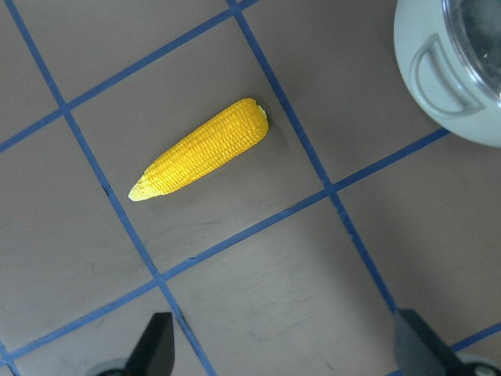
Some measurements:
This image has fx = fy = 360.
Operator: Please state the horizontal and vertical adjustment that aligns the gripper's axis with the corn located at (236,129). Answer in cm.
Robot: It's 3.0 centimeters left and 9.7 centimeters up in the gripper's frame.
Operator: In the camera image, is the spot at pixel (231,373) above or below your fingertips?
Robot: The spot at pixel (231,373) appears below the fingertips in the camera image.
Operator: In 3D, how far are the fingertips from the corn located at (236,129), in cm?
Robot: Looks like 25.6 centimeters.
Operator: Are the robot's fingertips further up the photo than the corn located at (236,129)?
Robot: No.
